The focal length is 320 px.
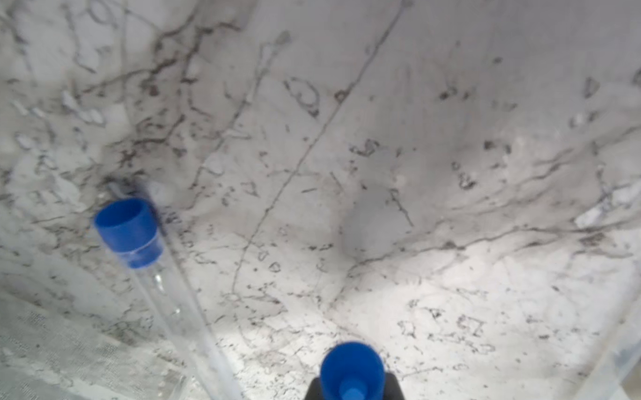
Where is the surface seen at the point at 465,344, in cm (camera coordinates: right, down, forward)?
(5.6, 5.2, 11.4)

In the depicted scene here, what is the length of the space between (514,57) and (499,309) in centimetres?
7.6

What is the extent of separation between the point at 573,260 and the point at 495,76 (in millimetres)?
57

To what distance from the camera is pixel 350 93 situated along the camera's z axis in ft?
0.243

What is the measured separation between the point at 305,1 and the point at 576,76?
2.22 inches

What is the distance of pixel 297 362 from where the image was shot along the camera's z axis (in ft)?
0.501

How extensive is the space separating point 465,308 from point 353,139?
0.069 metres

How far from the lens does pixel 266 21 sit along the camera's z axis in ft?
0.231

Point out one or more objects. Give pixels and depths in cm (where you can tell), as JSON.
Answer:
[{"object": "long clear tube", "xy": [640, 335]}, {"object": "clear held tube", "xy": [352, 374]}, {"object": "loose tube", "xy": [182, 316], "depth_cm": 15.0}]

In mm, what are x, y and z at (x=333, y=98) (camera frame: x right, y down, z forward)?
(3, -22, 76)

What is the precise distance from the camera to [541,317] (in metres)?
0.097

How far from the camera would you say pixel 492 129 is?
6.9cm

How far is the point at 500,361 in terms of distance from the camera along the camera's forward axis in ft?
0.378

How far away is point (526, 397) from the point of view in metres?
0.124

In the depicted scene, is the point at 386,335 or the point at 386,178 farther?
the point at 386,335

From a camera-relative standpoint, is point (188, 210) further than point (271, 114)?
Yes

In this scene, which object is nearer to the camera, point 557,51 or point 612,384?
point 557,51

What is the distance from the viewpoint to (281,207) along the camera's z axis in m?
0.099
